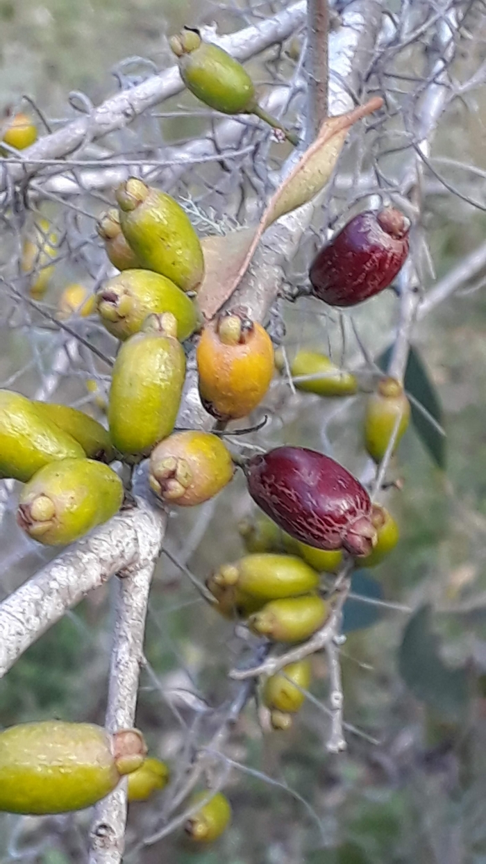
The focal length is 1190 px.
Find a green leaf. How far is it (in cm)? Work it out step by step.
Location: (425, 400)
Endpoints: (390, 346), (444, 467)
Size in pixels = √((444 - 390)² + (467 - 346)²) = 133 px
Actual size ≈ 2.5 cm
Depth = focal length × actual size / size in pixels = 1190 × 2.5 / 133 = 22.4 cm
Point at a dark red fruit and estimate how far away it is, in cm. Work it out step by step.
Location: (312, 499)
Endpoints: (250, 459), (375, 540)
Size in pixels = √((375 - 250)² + (540 - 459)²) = 149 px
Actual size ≈ 1.8 cm
Depth = focal length × actual size / size in pixels = 1190 × 1.8 / 149 = 14.4 cm
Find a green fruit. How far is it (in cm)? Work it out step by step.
Location: (146, 387)
Endpoints: (130, 454), (166, 312)
Size in pixels = √((166 - 130)² + (454 - 312)²) = 146 px
Actual size ≈ 1.6 cm
Depth = focal length × actual size / size in pixels = 1190 × 1.6 / 146 = 13.0 cm
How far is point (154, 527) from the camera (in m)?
0.136
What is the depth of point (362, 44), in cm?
18.2
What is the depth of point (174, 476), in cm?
13.4
